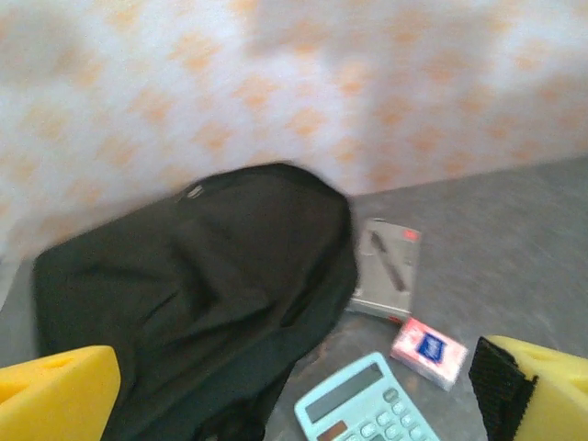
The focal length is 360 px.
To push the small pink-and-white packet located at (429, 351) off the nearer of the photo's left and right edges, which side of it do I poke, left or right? Left.
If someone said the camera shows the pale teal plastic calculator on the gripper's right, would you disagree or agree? Agree.
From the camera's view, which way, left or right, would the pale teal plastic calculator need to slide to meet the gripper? Left.
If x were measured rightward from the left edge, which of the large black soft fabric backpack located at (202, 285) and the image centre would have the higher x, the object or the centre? The centre.
